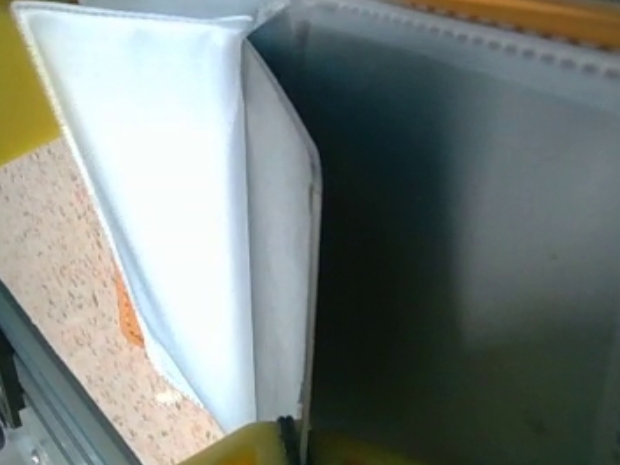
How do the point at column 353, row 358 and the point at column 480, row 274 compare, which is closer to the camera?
The point at column 480, row 274.
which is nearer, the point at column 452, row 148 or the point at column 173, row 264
The point at column 452, row 148.
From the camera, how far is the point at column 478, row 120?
Around 3.1 inches.
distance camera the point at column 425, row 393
Around 3.8 inches.
